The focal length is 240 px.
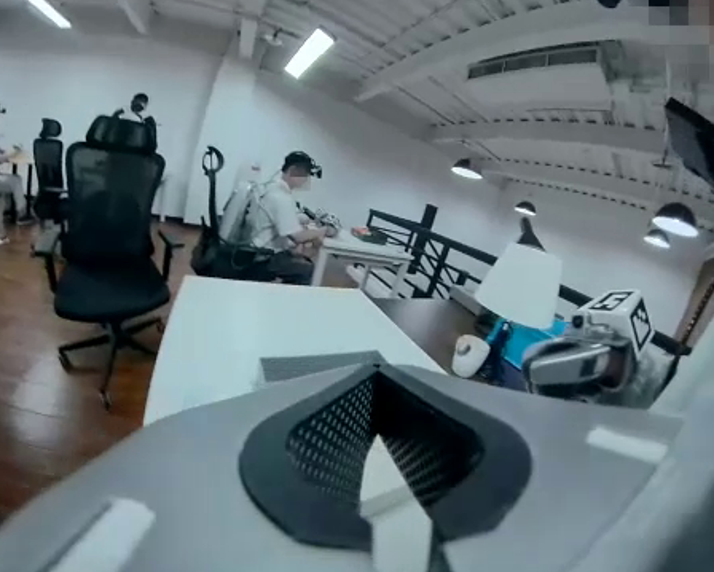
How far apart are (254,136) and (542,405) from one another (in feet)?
12.679

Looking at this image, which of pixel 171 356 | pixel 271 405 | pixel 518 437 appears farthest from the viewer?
pixel 171 356

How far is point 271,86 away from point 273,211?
9.229 feet

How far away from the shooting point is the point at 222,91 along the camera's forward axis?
2380mm

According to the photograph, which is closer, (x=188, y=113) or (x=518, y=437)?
(x=518, y=437)

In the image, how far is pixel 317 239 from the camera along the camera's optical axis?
151.5 centimetres

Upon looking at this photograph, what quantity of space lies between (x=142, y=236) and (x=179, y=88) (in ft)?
9.721

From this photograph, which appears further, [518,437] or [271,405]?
[271,405]

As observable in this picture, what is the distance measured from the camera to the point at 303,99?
2.898m

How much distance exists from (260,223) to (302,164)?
47.6 cm

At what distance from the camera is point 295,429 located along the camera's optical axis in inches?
2.64

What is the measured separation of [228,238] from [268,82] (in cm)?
294.0

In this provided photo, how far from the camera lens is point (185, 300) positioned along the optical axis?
519 millimetres

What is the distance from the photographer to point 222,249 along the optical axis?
1.317 metres

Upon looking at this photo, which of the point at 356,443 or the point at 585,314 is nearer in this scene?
the point at 356,443

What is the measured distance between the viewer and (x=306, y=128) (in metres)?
3.080

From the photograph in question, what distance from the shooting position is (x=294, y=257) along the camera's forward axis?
5.233ft

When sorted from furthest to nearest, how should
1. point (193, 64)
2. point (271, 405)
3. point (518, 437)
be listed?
point (193, 64) → point (271, 405) → point (518, 437)

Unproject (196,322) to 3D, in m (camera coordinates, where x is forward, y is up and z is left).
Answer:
(0.472, -0.086, 0.345)

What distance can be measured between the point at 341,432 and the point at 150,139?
4.925 feet

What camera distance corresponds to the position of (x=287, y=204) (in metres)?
1.402

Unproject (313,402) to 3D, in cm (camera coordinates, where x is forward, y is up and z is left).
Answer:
(7.9, -4.0, 1.5)

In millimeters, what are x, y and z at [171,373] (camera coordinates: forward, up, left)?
(339, -152, 305)
